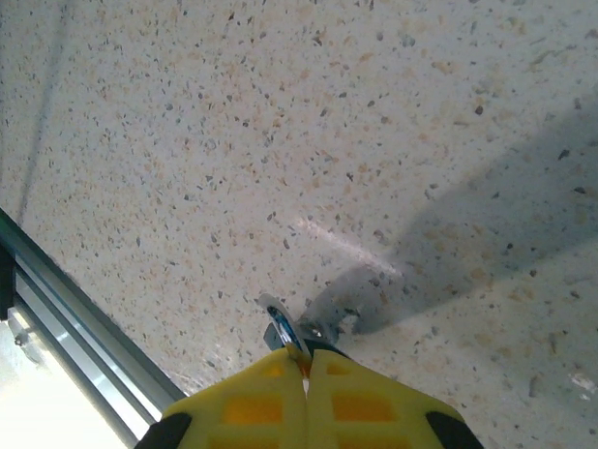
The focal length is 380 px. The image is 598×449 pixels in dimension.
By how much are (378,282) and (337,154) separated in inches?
1.69

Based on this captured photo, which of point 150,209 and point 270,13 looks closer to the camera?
point 270,13

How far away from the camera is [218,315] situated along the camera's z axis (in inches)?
6.66

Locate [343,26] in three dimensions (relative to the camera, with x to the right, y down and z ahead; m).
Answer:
(0.013, -0.059, 0.113)

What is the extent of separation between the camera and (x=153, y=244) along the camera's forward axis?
0.622ft

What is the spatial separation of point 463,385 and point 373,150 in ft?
0.243

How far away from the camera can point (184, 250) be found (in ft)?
0.576

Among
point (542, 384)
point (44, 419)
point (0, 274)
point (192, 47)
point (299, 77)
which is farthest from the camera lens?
point (44, 419)

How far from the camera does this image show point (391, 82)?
108 millimetres

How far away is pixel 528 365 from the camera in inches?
3.87

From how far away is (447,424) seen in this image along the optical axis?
5.9 cm

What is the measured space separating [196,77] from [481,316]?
5.27 inches

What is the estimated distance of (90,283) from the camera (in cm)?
23.7

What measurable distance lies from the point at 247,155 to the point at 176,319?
9.6 centimetres

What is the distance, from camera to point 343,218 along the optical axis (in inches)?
4.88

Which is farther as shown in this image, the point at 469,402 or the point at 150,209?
the point at 150,209

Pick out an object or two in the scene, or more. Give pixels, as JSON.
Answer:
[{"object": "padlock", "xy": [283, 329]}]

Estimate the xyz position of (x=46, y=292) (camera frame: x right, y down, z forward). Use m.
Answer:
(-0.190, 0.051, 0.283)
